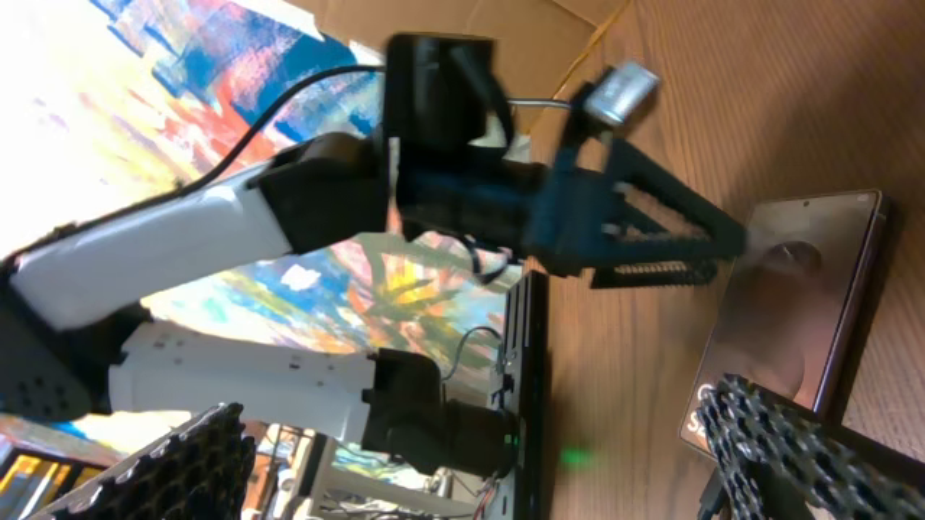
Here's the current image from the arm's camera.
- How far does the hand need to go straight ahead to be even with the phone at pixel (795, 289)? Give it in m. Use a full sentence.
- The fingertips would draw even with the phone at pixel (795, 289) after a forward move of 0.161 metres.
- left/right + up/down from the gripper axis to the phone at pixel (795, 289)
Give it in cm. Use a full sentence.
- The in-plane displacement from the gripper axis to the phone at pixel (795, 289) amounts to 18.9 centimetres to the right and 5.4 centimetres down.
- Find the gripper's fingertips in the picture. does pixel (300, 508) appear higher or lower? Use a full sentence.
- Pixel (300, 508) is lower in the picture.
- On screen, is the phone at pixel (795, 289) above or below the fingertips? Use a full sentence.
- The phone at pixel (795, 289) appears above the fingertips in the image.
